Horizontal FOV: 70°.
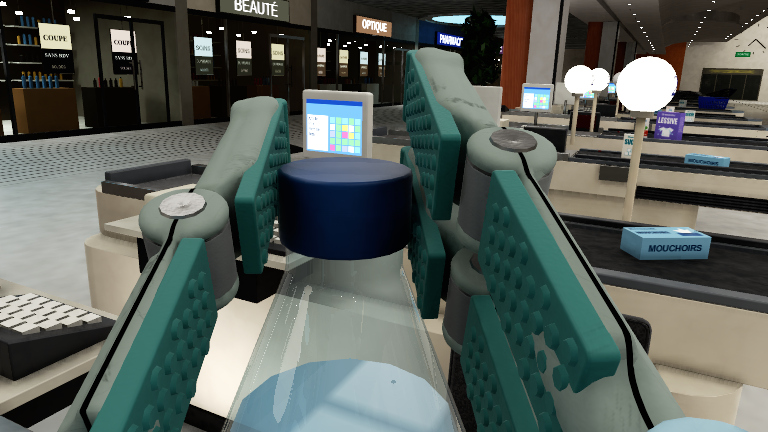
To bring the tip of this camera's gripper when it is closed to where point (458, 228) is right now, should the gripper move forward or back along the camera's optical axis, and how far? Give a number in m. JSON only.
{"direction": "back", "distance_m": 0.030}

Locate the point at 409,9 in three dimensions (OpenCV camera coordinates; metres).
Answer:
(0.945, -7.652, 20.340)

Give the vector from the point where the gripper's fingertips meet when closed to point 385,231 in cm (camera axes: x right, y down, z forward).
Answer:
(0.9, 1.5, -1.3)

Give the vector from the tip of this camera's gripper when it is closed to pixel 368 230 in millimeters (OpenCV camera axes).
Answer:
(6, 15, -15)

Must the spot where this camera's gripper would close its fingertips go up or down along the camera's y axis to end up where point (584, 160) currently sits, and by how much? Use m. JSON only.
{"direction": "up", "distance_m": 0.343}

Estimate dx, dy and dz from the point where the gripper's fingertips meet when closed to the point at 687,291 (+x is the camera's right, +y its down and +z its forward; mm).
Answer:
(769, 201, 1245)

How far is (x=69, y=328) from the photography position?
1028 mm

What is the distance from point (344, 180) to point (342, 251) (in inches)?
0.59

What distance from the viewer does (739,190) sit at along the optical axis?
10.377 feet

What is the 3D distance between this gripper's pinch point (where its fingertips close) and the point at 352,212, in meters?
0.021

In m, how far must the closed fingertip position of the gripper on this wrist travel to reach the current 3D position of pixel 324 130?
2.129

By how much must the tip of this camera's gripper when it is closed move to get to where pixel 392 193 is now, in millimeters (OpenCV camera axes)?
(11, 7, -14)

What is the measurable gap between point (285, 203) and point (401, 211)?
0.025 m

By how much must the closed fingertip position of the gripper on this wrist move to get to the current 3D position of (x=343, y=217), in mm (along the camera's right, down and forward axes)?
(1, 12, -17)

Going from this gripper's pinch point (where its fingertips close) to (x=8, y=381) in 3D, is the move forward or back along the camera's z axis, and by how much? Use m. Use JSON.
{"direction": "forward", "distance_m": 0.798}

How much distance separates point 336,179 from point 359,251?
0.016 meters

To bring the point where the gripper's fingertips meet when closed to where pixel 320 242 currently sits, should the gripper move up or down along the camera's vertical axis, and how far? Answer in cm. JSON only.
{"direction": "down", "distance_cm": 1.8}

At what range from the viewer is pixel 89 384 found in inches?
2.69

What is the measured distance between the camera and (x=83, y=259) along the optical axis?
3972 mm

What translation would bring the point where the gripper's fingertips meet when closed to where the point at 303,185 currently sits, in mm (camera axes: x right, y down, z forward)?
(-8, 6, -17)
